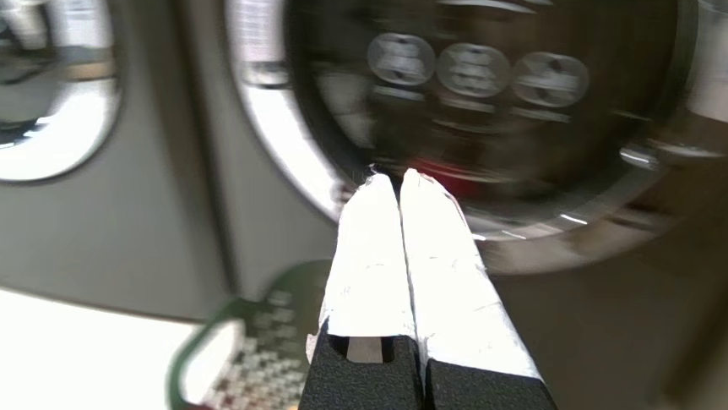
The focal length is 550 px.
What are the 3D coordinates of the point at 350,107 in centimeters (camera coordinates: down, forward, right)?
(-10.8, 61.1, -1.5)

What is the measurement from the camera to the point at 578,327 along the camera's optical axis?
70.2cm

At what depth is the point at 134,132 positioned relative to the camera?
2.454ft

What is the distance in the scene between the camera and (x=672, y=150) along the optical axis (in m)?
0.537

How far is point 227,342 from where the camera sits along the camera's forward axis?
1.901 feet

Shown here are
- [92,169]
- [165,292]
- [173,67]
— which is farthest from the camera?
[165,292]

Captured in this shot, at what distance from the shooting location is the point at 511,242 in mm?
632

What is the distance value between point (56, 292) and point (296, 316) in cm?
57.0

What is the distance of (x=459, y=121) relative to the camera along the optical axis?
23.00 inches

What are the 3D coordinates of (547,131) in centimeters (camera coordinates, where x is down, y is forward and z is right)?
(-7.6, 56.6, 18.8)

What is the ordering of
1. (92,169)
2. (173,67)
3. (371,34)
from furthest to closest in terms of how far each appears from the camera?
(92,169) → (173,67) → (371,34)

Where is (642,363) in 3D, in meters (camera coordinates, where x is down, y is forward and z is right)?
(0.208, 0.719, 0.366)

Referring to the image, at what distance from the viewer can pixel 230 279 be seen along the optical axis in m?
0.940

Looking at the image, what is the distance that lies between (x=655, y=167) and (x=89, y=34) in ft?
2.179

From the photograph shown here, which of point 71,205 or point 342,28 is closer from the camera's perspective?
point 342,28

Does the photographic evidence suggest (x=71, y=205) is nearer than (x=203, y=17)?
No

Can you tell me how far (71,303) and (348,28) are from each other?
2.607 feet

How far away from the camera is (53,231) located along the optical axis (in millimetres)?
902

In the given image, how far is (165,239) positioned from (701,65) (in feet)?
2.446

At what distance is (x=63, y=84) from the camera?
2.375 ft

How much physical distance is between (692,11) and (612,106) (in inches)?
4.05

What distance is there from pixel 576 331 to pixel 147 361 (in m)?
0.693

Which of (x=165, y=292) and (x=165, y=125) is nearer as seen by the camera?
(x=165, y=125)
